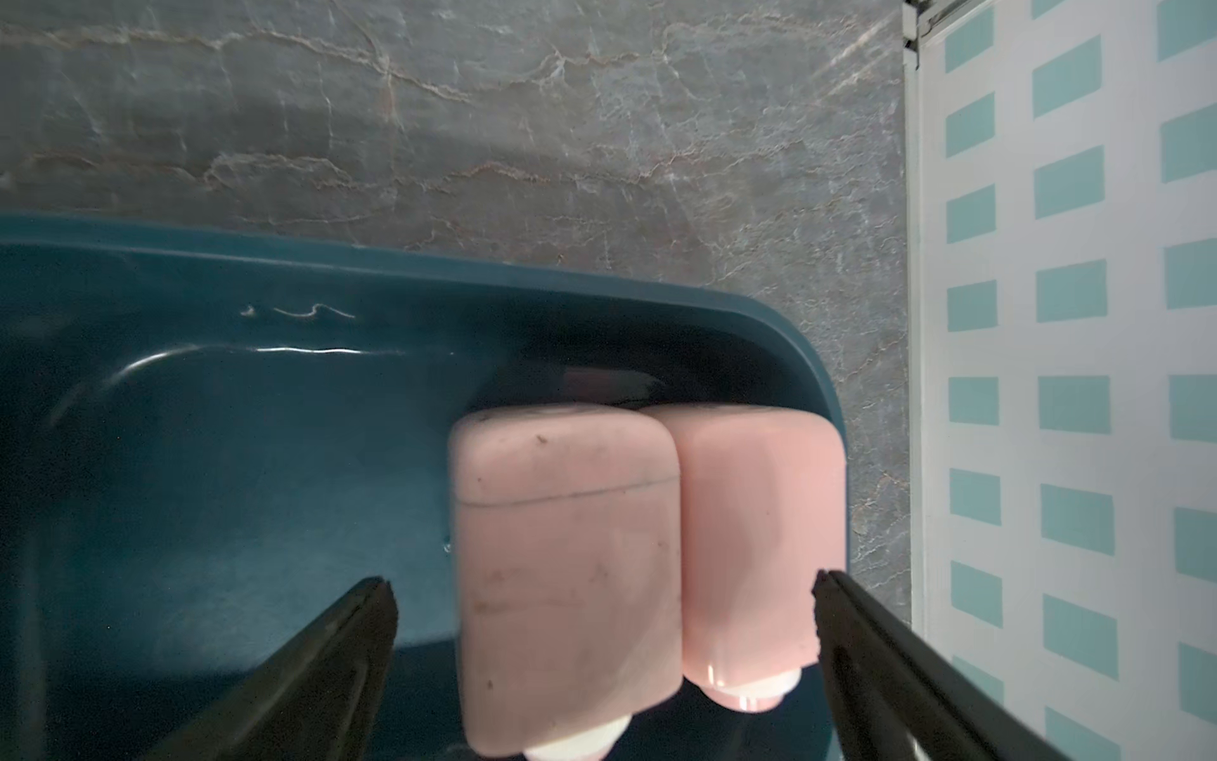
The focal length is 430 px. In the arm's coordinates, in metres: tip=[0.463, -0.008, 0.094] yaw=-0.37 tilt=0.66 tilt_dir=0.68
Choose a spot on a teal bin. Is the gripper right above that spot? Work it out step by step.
Teal bin: at (394, 271)
Where the gripper would land: (602, 611)
Gap right in the picture ≈ -0.046 m
Gap up in the picture ≈ 0.070 m
Picture right, in the arm's axes = (cos(yaw), sin(yaw)) = (cos(-0.37), sin(-0.37)) = (0.932, -0.362)
Picture up, in the arm's axes = (-sin(yaw), cos(yaw)) = (0.362, 0.932)
Move = gap right × picture right + gap up × picture up = -0.046 × (0.932, -0.362) + 0.070 × (0.362, 0.932) = (-0.018, 0.082) m
Target = tip + move = (0.463, -0.008) + (-0.018, 0.082) = (0.445, 0.074) m
Length of the move = √((-0.018)² + 0.082²) = 0.084 m
Lined up (within 0.02 m)? 0.084 ≥ 0.02, so no
